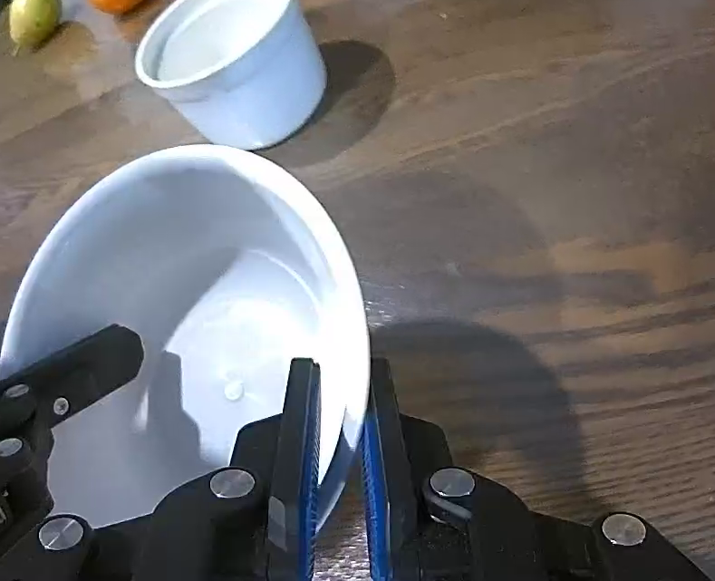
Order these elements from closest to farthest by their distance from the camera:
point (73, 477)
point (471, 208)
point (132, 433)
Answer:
point (73, 477), point (132, 433), point (471, 208)

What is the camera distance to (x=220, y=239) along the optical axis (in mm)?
164

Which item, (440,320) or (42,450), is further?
(440,320)

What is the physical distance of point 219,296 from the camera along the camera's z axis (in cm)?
17.0

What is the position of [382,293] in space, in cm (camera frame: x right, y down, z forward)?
(1.0, 0.1, 21.6)

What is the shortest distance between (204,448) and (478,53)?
213 mm

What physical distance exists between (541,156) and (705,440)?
12.8 cm

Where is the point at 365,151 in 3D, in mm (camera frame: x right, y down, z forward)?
(4, -62, 248)

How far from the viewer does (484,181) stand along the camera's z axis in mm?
220

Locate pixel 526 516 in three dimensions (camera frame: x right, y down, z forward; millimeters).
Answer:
(25, 34, 75)

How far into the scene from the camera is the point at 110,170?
1.021ft

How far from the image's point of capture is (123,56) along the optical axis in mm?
372

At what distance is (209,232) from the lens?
16.3 cm

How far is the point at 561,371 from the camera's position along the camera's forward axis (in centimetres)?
18.0

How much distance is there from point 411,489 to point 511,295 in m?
0.13

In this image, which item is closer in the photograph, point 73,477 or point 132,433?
point 73,477

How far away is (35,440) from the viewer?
118 mm

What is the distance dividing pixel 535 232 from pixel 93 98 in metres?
0.33

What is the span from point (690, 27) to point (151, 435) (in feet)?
0.95

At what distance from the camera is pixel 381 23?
28.4 cm

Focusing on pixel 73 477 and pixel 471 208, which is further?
pixel 471 208

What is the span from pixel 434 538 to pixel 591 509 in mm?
108

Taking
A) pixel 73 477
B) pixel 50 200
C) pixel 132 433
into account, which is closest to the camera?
pixel 73 477
